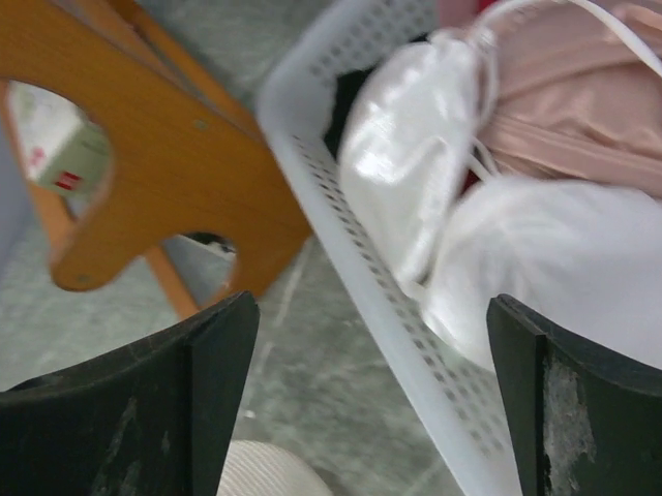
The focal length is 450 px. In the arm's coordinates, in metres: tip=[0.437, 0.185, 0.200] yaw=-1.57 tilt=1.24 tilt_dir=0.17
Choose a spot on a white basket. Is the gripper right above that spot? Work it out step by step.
White basket: pixel (361, 28)
Going straight down, the gripper lands at: (460, 336)
Error right in the picture: about -0.063 m
Error up in the picture: about 0.228 m
Picture right, in the arm's axes = (cos(yaw), sin(yaw)) = (cos(-1.57), sin(-1.57)) = (0.001, -1.000)
Picture up, in the arm's axes = (-sin(yaw), cos(yaw)) = (1.000, 0.001)
Move = error right * picture right + error up * picture up = -0.063 * (0.001, -1.000) + 0.228 * (1.000, 0.001) = (0.228, 0.063) m
New position = tip + move = (0.437, 0.185) + (0.228, 0.063) = (0.665, 0.248) m
Distance to move = sqrt(0.228^2 + 0.063^2) = 0.237 m
Lined up (within 0.02 m)? 0.237 >= 0.02, so no
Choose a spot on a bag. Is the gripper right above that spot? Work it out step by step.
Bag: pixel (596, 253)
Going straight down, the gripper lands at: (460, 336)
Error right in the picture: about 0.069 m
Error up in the picture: about 0.029 m
Picture right, in the arm's axes = (cos(yaw), sin(yaw)) = (cos(-1.57), sin(-1.57)) = (0.001, -1.000)
Picture up, in the arm's axes = (-sin(yaw), cos(yaw)) = (1.000, 0.001)
Move = error right * picture right + error up * picture up = 0.069 * (0.001, -1.000) + 0.029 * (1.000, 0.001) = (0.029, -0.069) m
New position = tip + move = (0.437, 0.185) + (0.029, -0.069) = (0.466, 0.116) m
Distance to move = sqrt(0.029^2 + (-0.069)^2) = 0.075 m
Lined up (within 0.02 m)? 0.075 >= 0.02, so no
